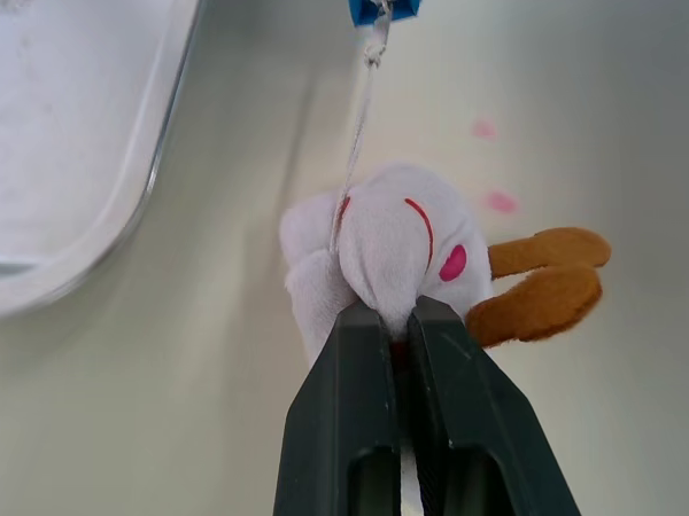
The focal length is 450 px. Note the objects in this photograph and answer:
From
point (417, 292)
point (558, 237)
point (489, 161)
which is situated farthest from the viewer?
point (489, 161)

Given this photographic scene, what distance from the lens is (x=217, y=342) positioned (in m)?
0.14

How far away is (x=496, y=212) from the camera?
14.9 centimetres

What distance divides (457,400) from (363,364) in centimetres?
1.5

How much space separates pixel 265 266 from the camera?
152 millimetres

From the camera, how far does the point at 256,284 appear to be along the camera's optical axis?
15.0 cm

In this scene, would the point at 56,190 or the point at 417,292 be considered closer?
the point at 417,292

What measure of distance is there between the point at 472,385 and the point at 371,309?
0.03 metres

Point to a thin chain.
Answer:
[363, 125]

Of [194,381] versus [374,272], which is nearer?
[374,272]

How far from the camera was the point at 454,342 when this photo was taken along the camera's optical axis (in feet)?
0.24

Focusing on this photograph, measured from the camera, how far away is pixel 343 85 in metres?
0.17

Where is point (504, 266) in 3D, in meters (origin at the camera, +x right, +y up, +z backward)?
(0.042, -0.002, -0.118)

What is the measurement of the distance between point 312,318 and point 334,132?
0.305ft

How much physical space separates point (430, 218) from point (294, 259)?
0.03m

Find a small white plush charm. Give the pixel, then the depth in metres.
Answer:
[387, 247], 0.089 metres

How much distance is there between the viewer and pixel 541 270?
10.2cm

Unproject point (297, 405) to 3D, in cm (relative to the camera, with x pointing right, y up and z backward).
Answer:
(-0.7, -2.2, -6.6)

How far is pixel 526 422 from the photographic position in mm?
61
